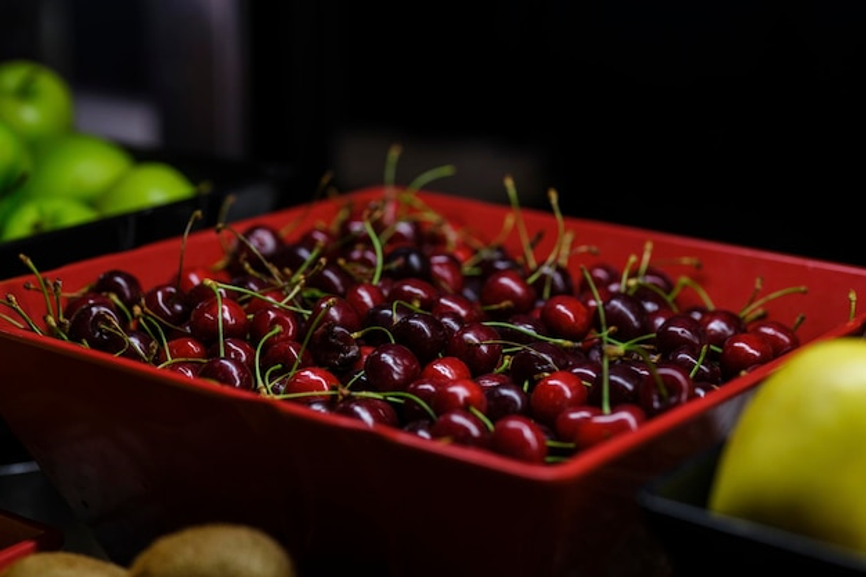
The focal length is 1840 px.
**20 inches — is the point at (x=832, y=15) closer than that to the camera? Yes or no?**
No

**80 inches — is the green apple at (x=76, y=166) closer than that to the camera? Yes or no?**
Yes

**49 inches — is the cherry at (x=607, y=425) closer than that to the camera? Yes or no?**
Yes

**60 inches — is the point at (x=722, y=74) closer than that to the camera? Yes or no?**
Yes

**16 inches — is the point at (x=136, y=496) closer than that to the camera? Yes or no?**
No

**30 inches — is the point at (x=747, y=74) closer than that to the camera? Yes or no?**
No

